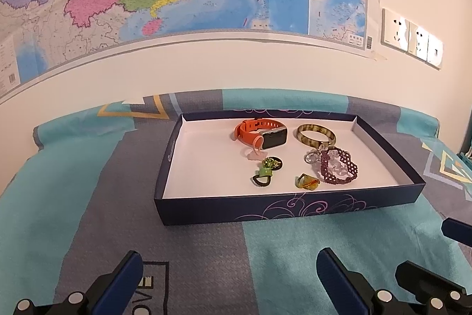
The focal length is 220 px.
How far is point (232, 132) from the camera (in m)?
0.308
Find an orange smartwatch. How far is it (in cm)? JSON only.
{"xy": [272, 132], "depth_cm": 26.4}
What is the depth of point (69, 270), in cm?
14.4
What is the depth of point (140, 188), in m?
0.226
